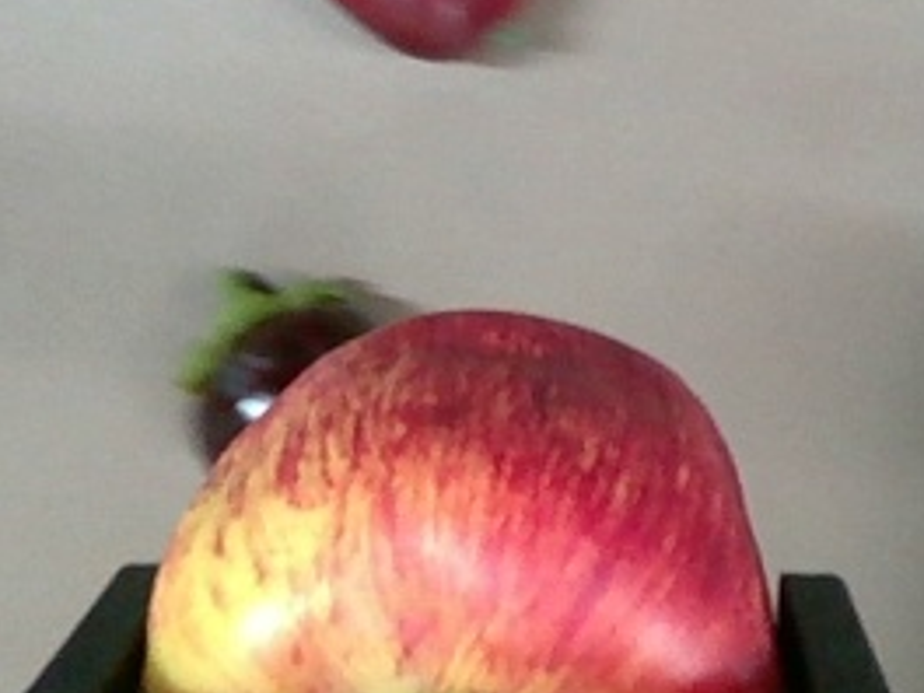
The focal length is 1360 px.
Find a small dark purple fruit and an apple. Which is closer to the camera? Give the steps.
Small dark purple fruit: pixel (267, 334), depth ≈ 37.6 cm
Apple: pixel (463, 677), depth ≈ 12.4 cm
Depths: 12.4 < 37.6
Closer to the camera: apple
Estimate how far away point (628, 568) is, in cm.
12.8
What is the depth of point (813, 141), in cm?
39.7
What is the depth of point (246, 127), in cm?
41.2
